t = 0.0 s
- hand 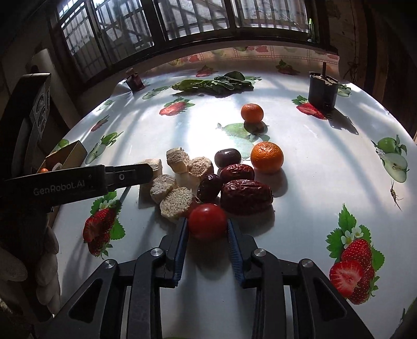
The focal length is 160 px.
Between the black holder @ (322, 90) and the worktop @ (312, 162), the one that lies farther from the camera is the black holder.
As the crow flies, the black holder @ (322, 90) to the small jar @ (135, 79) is 60.0 cm.
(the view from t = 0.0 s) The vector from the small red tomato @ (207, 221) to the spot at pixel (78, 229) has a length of 17.7 cm.
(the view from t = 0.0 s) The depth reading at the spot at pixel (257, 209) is 12.0 cm.
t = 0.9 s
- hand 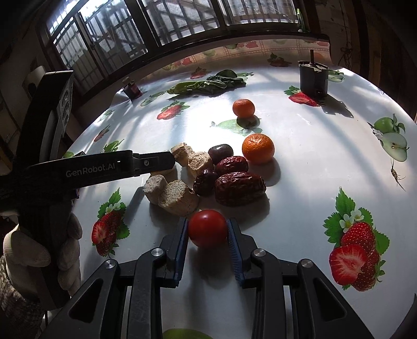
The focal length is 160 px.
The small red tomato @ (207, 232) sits 10.1 cm from the camera.
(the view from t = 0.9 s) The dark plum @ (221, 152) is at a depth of 15.5 cm.
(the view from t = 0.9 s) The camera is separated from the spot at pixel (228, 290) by 9.4 cm.
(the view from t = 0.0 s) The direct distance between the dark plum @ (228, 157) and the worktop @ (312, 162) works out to 9.7 cm.
